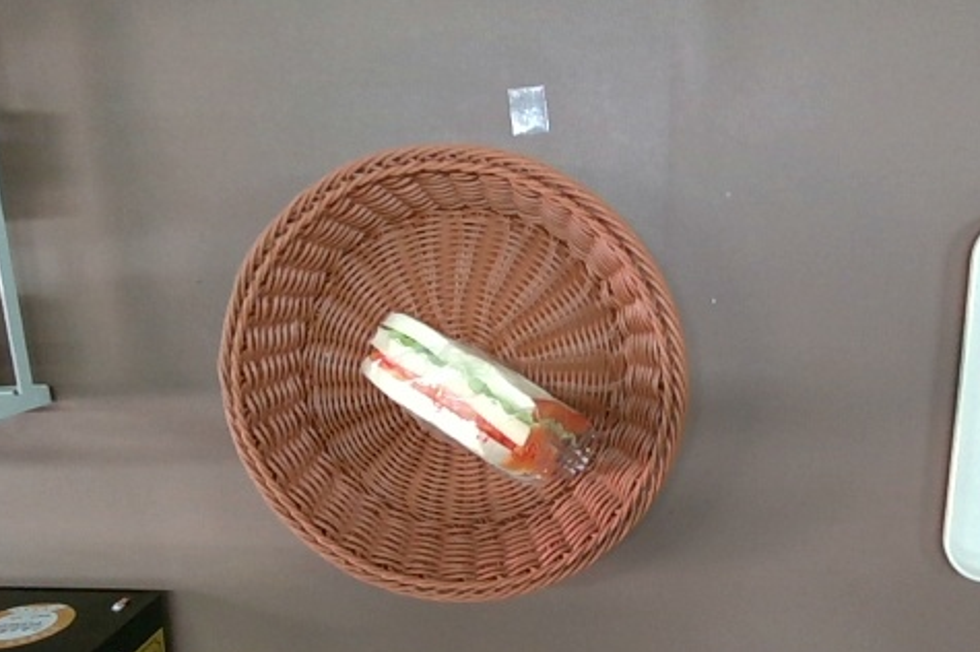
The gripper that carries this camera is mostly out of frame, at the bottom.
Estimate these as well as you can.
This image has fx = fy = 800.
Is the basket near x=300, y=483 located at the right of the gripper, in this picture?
no
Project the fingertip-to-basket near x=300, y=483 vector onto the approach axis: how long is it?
365mm ahead.
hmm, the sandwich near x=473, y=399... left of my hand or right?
Hmm, left.
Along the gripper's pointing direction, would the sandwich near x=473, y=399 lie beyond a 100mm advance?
yes
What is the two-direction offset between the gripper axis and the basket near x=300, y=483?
It's 181mm to the left and 70mm down.
